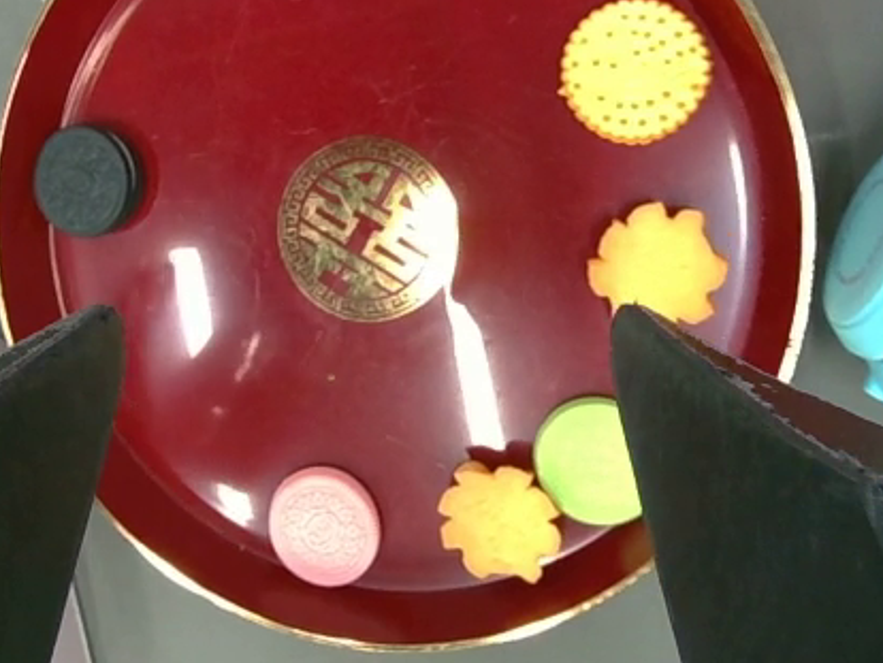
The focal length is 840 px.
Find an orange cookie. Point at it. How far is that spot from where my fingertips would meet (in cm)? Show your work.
Where the fingertips would meet: pixel (365, 323), depth ≈ 14.9 cm
Orange cookie: pixel (657, 261), depth ≈ 27.5 cm
Forward = object depth - fingertip depth = 27.5 - 14.9 = 12.6 cm
Right of the fingertips ≈ 9.3 cm
Down from the fingertips ≈ -0.3 cm
Total distance = sqrt(forward^2 + right^2 + down^2) = sqrt(12.6^2 + 9.3^2 + (-0.3)^2) = 15.7 cm
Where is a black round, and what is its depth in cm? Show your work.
Position in the image: (84, 165)
Opposite edges: (87, 126), (87, 235)
Apparent span = 235 - 126 = 109 px
Physical span ≈ 4.3 cm
Distance from the camera = focal length * physical span / apparent span = 840 * 4.3 / 109 = 33.1 cm
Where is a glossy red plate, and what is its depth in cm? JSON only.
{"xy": [316, 22], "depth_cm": 31.8}
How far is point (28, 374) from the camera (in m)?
0.108
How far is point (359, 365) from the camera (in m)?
0.318
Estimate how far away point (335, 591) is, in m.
0.320
